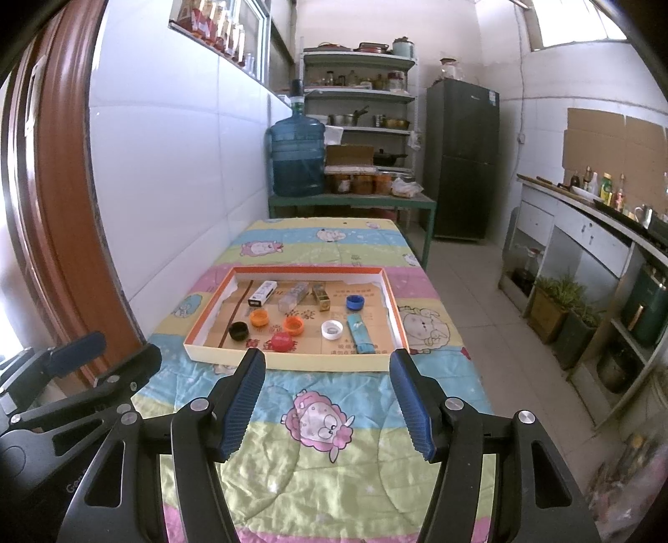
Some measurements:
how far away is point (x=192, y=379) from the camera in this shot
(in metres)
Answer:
approx. 0.294 metres
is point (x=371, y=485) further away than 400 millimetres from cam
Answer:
no
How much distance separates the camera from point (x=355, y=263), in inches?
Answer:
approx. 22.9 inches
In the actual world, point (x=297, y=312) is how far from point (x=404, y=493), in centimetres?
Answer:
approx. 31.0 centimetres
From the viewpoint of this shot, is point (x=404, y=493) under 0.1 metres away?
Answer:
no
